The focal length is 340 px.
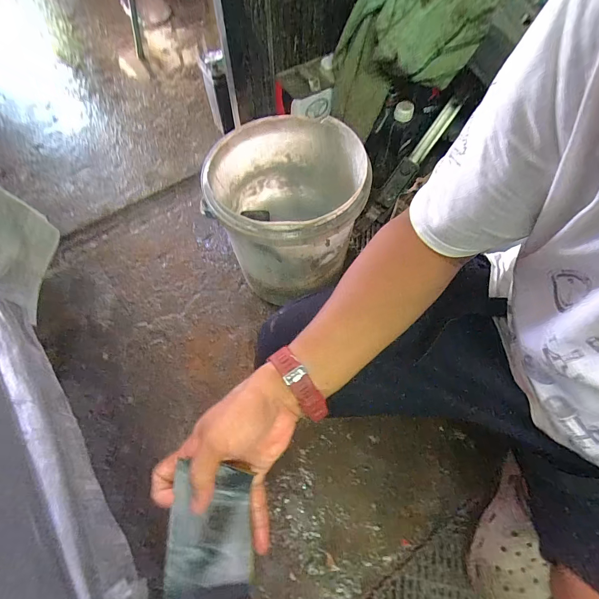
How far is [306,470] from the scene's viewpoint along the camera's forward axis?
65.3 cm

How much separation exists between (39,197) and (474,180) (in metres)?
1.014

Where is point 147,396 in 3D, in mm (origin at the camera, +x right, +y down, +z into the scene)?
(-319, 205, 716)

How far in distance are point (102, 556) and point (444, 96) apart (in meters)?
0.993

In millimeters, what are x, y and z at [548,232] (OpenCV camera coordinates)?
(186, -50, 254)

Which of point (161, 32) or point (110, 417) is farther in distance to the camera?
point (161, 32)

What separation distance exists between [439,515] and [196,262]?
735mm

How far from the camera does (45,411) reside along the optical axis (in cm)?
47.1

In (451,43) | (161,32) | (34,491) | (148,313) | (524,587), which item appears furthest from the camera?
(161,32)

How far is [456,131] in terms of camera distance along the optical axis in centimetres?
80.0

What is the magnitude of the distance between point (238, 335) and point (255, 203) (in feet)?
0.998

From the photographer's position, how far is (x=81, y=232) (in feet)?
2.820

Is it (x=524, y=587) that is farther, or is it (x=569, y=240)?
(x=524, y=587)

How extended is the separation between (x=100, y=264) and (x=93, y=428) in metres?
0.381

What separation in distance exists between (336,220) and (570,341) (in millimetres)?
350

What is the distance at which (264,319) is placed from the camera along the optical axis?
0.787 meters

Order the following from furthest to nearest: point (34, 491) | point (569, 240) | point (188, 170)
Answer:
point (188, 170) > point (34, 491) > point (569, 240)

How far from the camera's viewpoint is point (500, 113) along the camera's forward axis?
0.233m

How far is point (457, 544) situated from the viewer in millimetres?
584

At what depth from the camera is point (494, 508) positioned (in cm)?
57.7

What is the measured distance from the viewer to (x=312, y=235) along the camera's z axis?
0.536 m

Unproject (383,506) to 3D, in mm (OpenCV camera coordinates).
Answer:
(155, 384, 630)

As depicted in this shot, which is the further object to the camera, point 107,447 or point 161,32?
point 161,32
